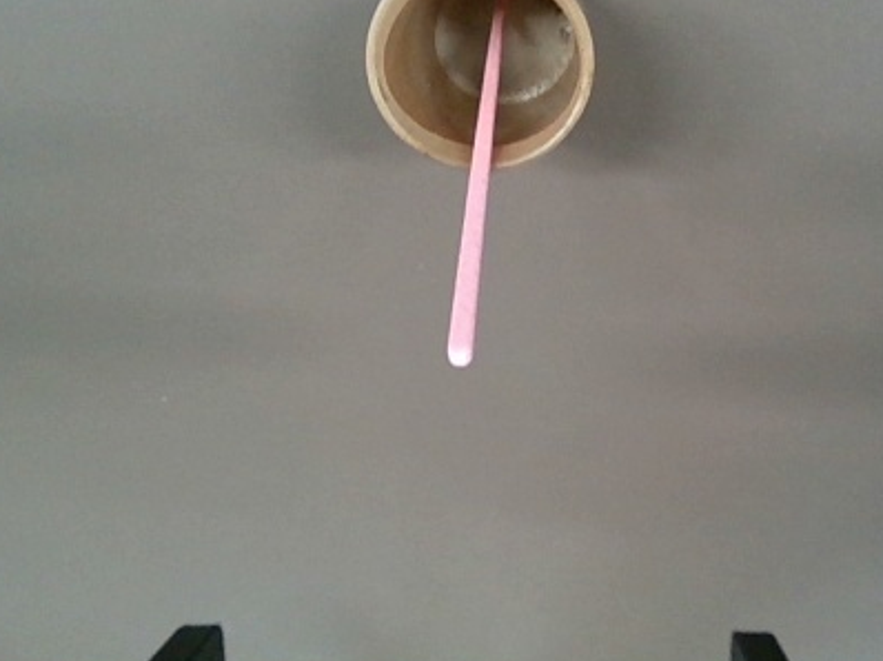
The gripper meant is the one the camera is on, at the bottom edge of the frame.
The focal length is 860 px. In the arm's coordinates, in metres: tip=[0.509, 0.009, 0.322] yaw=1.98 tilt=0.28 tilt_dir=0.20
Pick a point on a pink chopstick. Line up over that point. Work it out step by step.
Pink chopstick: pixel (475, 214)
Where the gripper would land: (552, 218)
Offset right in the image ≈ -0.021 m
Offset up in the image ≈ 0.041 m
Image right, in the arm's axes = (cos(yaw), sin(yaw)) = (cos(1.98), sin(1.98)) = (-0.398, 0.917)
Image up, in the arm's axes = (-sin(yaw), cos(yaw)) = (-0.917, -0.398)
Move = offset right × image right + offset up × image up = -0.021 × (-0.398, 0.917) + 0.041 × (-0.917, -0.398) = (-0.029, -0.036) m
Target = tip + move = (0.509, 0.009) + (-0.029, -0.036) = (0.480, -0.027) m
Distance to move = √((-0.029)² + (-0.036)²) = 0.046 m
Lined up to begin with (within 0.02 m)? 0.046 ≥ 0.02, so no
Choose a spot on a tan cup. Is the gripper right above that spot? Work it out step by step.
Tan cup: pixel (427, 52)
Where the gripper would land: (552, 218)
Offset right in the image ≈ -0.058 m
Offset up in the image ≈ 0.088 m
Image right, in the arm's axes = (cos(yaw), sin(yaw)) = (cos(1.98), sin(1.98)) = (-0.398, 0.917)
Image up, in the arm's axes = (-sin(yaw), cos(yaw)) = (-0.917, -0.398)
Move = offset right × image right + offset up × image up = -0.058 × (-0.398, 0.917) + 0.088 × (-0.917, -0.398) = (-0.058, -0.088) m
Target = tip + move = (0.509, 0.009) + (-0.058, -0.088) = (0.451, -0.079) m
Distance to move = √((-0.058)² + (-0.088)²) = 0.105 m
Lined up (within 0.02 m)? 0.105 ≥ 0.02, so no
